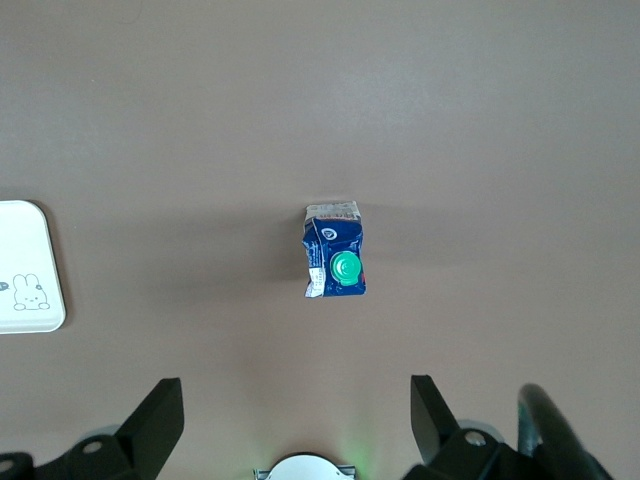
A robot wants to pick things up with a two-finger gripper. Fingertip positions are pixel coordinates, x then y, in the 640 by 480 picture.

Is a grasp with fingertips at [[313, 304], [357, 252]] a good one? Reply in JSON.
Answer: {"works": false, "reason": "finger_hits_object"}

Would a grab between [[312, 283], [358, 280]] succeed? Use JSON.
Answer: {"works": false, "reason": "too_narrow"}

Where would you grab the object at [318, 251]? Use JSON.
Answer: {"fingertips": [[298, 257], [370, 255]]}

